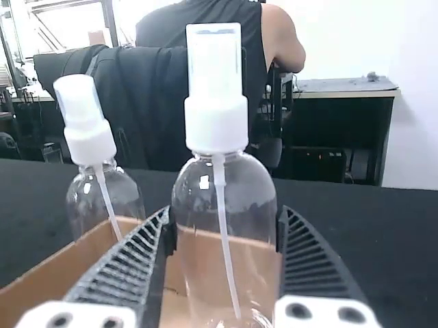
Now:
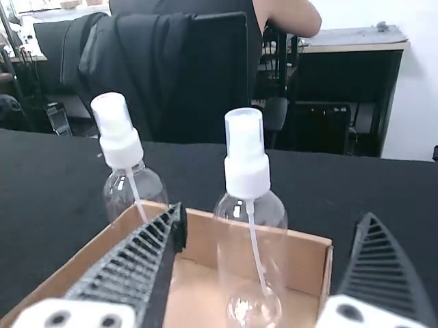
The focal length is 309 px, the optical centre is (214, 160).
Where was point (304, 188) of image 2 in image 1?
[303, 214]
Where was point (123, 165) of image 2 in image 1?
[91, 161]
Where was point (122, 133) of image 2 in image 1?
[91, 121]
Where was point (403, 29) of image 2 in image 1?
[392, 79]
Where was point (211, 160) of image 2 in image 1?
hidden
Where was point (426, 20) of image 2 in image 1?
[416, 70]
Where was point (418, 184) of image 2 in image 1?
[429, 211]
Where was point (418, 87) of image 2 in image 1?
[411, 133]
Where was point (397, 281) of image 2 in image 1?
on the gripper
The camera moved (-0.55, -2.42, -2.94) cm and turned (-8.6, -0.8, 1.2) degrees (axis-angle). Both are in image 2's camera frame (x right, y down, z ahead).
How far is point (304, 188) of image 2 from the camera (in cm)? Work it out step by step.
Same point in image 1: (303, 214)
Lens distortion: small
Without the rotation = (303, 214) rotated by (8.6, 0.8, -1.2) degrees = (307, 165)
Shift in y = 165 - 188 = -23 px
Pixels from centre = 165 - 160 = 5 px
Depth = (focal length * move down - pixels from centre * move ahead) / shift = (309 * (-2.42) - 5 * (-2.94)) / (-23) = (-747.78 - (-14.7)) / (-23) = -733.08 / (-23) = 31.9 cm
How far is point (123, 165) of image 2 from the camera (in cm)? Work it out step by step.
Same point in image 1: (91, 161)
Lens distortion: small
Without the rotation = (91, 161) rotated by (8.6, 0.8, -1.2) degrees = (94, 117)
Shift in y = 117 - 165 = -48 px
Pixels from centre = 117 - 160 = -43 px
Depth = (focal length * move down - pixels from centre * move ahead) / shift = (309 * (-2.42) - (-43) * (-2.94)) / (-48) = (-747.78 - 126.42) / (-48) = -874.2 / (-48) = 18.2 cm
